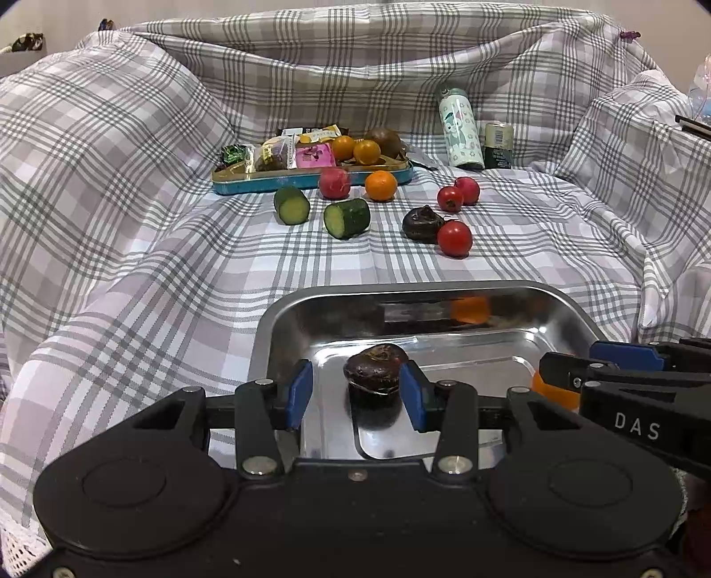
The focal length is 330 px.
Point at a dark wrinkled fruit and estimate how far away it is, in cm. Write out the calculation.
Position in the image: (421, 223)
Endpoints: (414, 240), (430, 207)
Apparent size = sqrt((430 - 414)^2 + (240 - 207)^2) = 37 px
Real size ≈ 3.8 cm
Distance from the camera = focal length * real size / apparent size = 330 * 3.8 / 37 = 33.9 cm
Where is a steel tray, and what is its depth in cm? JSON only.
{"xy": [494, 352], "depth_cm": 23.7}
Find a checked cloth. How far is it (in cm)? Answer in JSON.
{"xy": [139, 283], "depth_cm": 18.6}
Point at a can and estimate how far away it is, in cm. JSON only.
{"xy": [497, 133], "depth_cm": 52.5}
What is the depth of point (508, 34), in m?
0.462
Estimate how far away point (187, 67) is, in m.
0.484
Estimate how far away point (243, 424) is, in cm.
7.5
